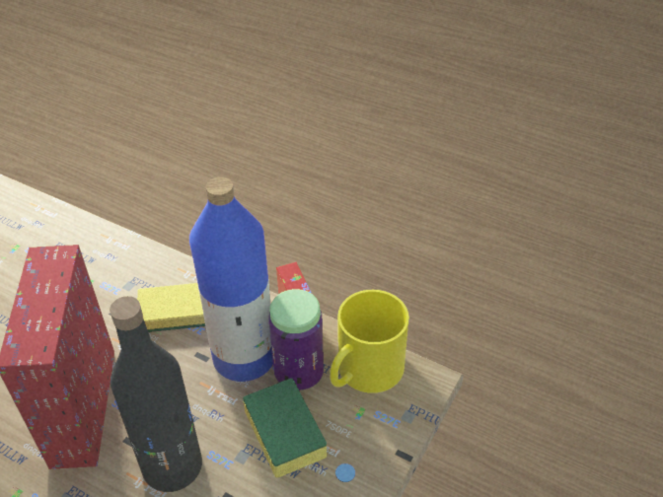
between the mug at (371,325) and the bottle at (233,284) which is further from camera
A. the bottle
B. the mug
-> B.
What is the distance between the camera and the box at (58,357)?
A. 863 millimeters
B. 442 millimeters
-> A.
How far apart are the spot at pixel (428,350) and the mug at (371,325) in real space, point to point?
A. 977 millimeters
B. 1515 millimeters
C. 630 millimeters
D. 406 millimeters
-> A.
What's the camera's distance to the coin at (344,472)?
A. 987 millimeters
B. 1475 millimeters
-> A.
What is the depth separation between the spot at pixel (392,364) and the spot at pixel (101,237), the farther of the two?
A. 244 millimeters
B. 806 millimeters
C. 443 millimeters
D. 1466 millimeters
-> A.
